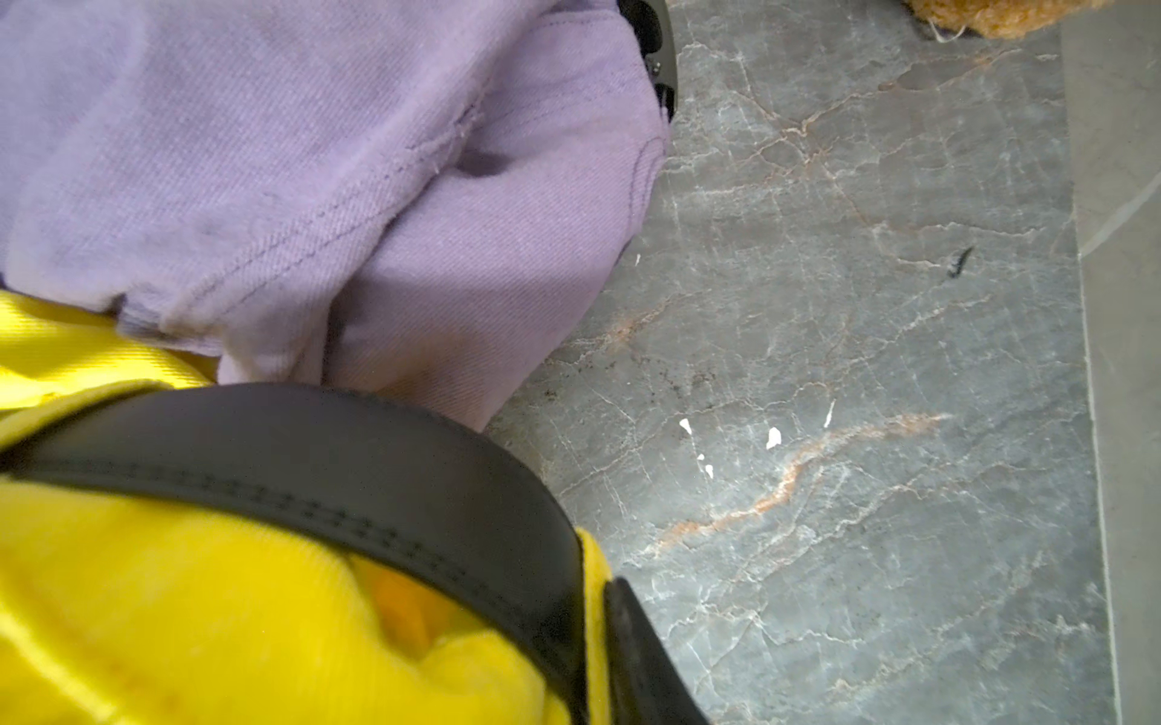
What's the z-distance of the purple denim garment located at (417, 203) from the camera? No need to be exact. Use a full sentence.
The purple denim garment located at (417, 203) sits 13 centimeters from the camera.
